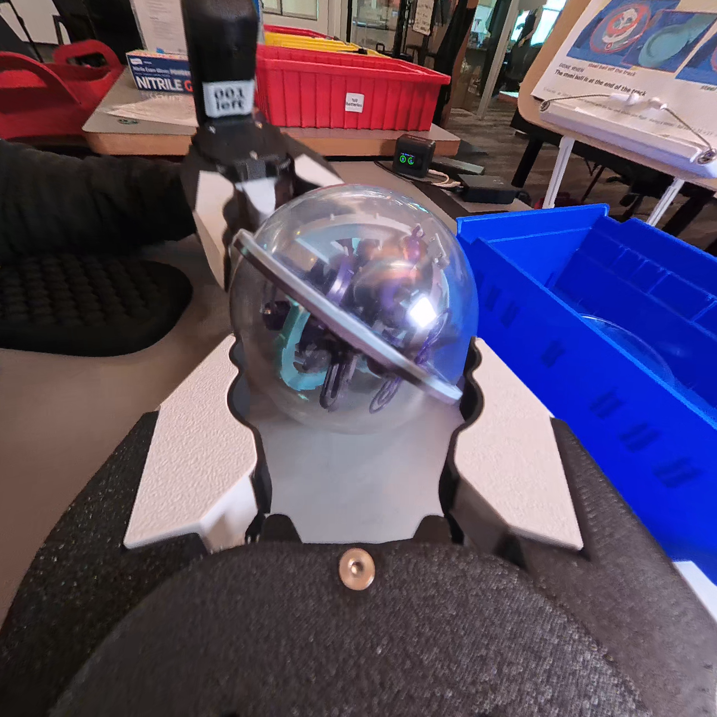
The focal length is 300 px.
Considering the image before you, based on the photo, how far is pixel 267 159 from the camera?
0.824ft

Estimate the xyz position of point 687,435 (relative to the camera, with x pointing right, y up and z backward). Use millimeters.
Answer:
(173, -41, -158)

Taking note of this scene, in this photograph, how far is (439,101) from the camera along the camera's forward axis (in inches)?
117.33

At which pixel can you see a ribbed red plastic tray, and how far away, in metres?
(349, 93), 0.628 metres

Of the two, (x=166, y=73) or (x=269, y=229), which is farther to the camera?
(x=166, y=73)

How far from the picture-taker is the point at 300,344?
135 mm

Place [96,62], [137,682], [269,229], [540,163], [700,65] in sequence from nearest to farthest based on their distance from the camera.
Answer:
[137,682]
[269,229]
[700,65]
[96,62]
[540,163]

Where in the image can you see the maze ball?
(351,310)

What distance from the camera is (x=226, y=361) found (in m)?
0.107

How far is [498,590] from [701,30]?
0.519m

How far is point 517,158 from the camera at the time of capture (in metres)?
3.474

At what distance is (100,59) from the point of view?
0.974 metres

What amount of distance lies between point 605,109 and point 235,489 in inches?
20.30

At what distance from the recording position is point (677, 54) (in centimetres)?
29.8

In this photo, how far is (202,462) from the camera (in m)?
0.071

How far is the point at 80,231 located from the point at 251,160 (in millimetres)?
215

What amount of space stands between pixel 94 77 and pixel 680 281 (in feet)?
4.993

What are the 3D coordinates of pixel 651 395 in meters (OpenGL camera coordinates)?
(0.164, -0.021, -0.168)

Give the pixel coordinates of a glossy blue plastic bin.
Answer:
(605, 329)

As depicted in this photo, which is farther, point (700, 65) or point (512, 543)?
point (700, 65)
